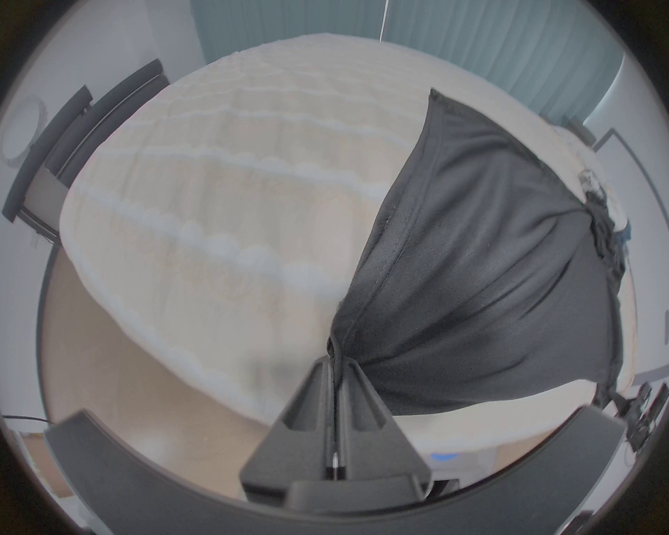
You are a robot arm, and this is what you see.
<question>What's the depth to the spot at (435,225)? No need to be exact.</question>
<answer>4 inches</answer>
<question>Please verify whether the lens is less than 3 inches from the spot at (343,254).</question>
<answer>No</answer>
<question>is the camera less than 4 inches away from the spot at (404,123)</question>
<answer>No</answer>
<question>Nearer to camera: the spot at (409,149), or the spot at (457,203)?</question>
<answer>The spot at (457,203)</answer>
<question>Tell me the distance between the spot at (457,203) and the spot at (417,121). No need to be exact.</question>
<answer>5 inches</answer>
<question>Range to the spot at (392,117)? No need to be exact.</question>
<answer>6 inches</answer>
